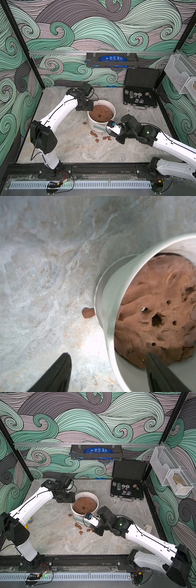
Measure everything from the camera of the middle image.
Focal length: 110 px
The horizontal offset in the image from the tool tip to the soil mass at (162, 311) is 9 cm right.
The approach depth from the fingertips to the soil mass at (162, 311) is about 9 cm.
